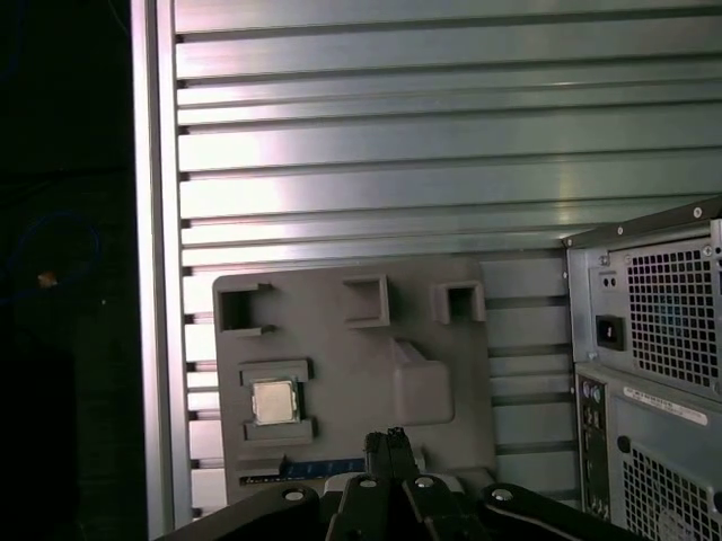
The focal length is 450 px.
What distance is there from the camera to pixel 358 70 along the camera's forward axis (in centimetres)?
37.6

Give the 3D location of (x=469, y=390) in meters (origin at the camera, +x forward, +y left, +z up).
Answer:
(0.360, -0.088, -0.093)

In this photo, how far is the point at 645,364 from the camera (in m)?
0.286

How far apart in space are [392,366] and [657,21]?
0.367m

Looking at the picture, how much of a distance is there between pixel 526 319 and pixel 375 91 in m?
0.228

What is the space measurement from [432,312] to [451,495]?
0.858 ft

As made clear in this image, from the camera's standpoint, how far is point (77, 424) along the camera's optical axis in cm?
120.4

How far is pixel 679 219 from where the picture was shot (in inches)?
8.97

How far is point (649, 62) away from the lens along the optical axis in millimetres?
374

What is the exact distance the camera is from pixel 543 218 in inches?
14.55

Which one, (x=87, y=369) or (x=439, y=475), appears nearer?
(x=439, y=475)

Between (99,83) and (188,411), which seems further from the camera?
(99,83)

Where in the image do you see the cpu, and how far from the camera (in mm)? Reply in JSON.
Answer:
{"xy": [273, 399], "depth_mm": 347}

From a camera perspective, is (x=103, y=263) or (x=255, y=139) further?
(x=103, y=263)

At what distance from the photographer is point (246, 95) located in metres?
0.376

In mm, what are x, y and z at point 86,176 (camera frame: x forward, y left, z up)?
(1213, 755, 274)

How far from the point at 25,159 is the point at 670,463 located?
1.542m

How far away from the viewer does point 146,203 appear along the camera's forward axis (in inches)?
14.63
